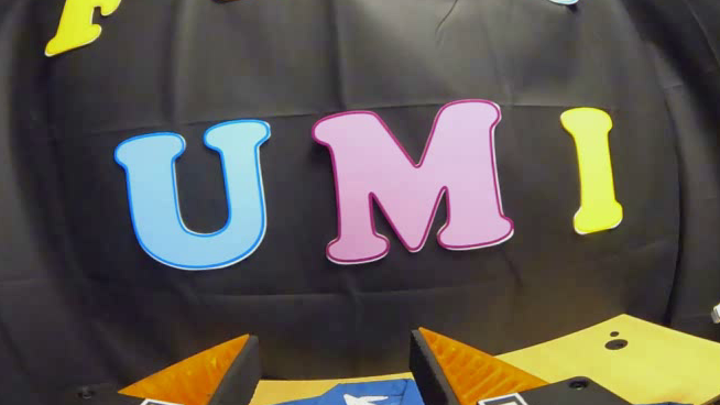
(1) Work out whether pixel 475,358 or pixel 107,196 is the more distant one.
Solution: pixel 107,196
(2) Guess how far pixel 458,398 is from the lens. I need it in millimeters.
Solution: 88 millimeters
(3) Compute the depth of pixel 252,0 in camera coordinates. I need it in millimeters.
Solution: 606 millimeters
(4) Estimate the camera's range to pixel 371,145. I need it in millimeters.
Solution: 639 millimeters
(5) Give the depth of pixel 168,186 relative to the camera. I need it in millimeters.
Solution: 630 millimeters
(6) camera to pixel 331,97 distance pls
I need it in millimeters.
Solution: 637 millimeters
